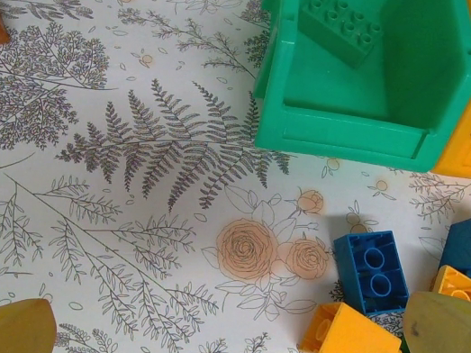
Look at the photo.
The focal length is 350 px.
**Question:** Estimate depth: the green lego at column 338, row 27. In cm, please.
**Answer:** 28

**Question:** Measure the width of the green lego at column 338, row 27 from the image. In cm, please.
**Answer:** 4

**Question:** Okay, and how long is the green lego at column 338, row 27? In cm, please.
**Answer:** 7

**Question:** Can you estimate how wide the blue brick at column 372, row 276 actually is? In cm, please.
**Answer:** 4

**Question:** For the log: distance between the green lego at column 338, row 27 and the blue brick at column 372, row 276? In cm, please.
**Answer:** 19

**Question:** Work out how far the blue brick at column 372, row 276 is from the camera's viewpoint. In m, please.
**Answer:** 0.21

